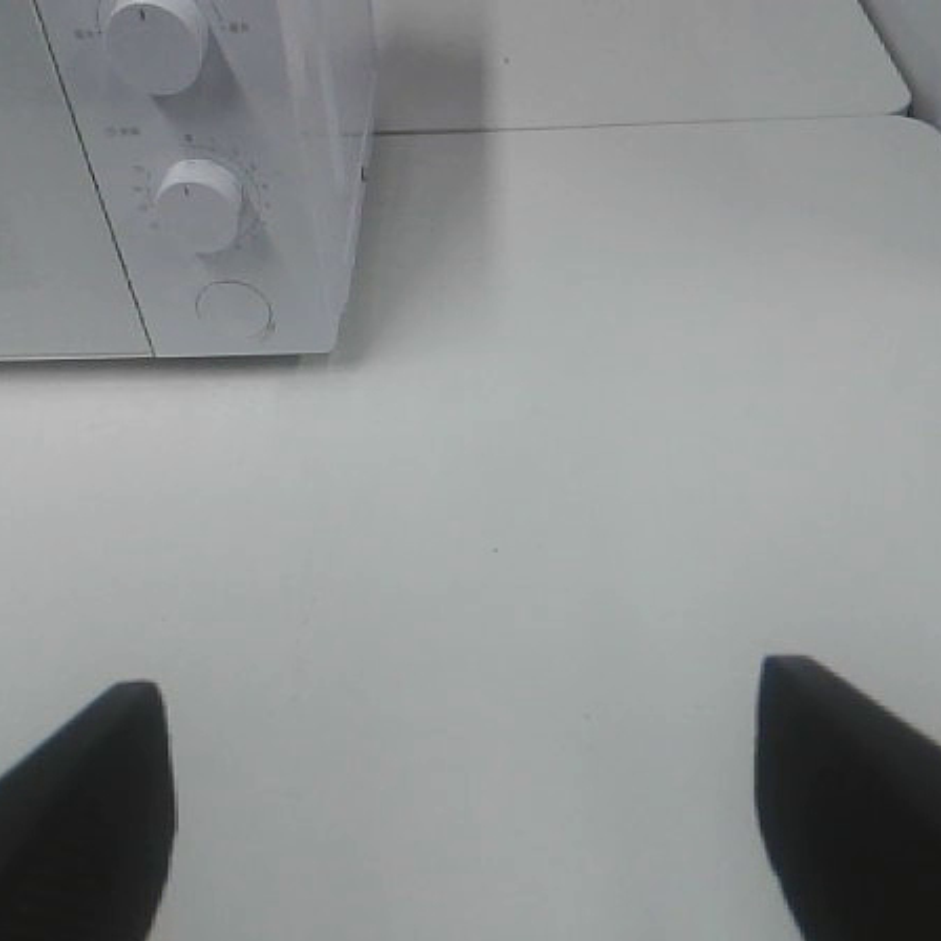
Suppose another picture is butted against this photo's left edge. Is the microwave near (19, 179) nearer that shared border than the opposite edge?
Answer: yes
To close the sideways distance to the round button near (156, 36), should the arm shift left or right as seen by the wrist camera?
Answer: left
